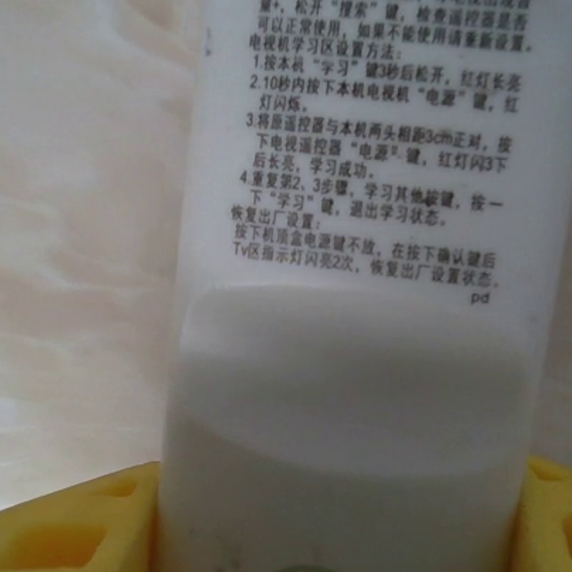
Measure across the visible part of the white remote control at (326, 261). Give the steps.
Actual size: about 4.6 cm
Opposite edges: (180, 246), (557, 287)
Size in pixels = sqrt((557 - 180)^2 + (287 - 246)^2) = 379 px
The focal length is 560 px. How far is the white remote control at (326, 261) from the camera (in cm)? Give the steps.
Distance from the camera = focal length * actual size / size in pixels = 560 * 4.6 / 379 = 6.8 cm
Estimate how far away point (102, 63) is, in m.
0.126
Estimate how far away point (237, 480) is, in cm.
6.8
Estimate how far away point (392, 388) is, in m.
0.065
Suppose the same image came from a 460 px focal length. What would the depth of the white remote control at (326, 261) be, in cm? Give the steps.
Distance from the camera = focal length * actual size / size in pixels = 460 * 4.6 / 379 = 5.6 cm
